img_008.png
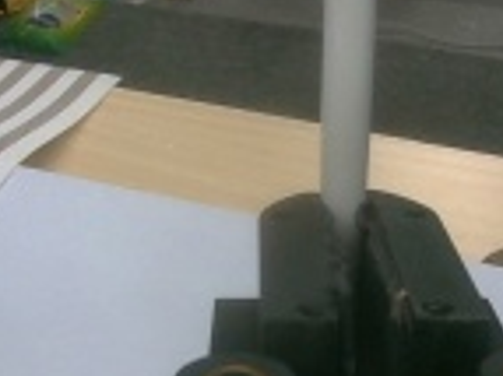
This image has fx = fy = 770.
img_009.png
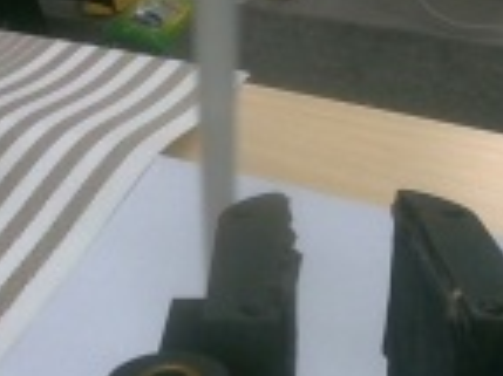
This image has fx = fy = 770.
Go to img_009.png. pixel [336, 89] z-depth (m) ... 1.5
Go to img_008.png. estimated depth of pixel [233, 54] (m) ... 1.6
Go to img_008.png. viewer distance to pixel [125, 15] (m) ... 1.8
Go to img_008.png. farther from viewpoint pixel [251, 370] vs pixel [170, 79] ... pixel [170, 79]
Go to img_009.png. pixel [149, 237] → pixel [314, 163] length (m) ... 0.1
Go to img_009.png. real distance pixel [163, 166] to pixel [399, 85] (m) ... 1.2
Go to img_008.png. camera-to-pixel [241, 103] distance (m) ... 1.5
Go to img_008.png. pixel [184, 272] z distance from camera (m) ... 0.3
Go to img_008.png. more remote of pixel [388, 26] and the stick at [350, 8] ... pixel [388, 26]
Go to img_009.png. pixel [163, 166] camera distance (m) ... 0.4
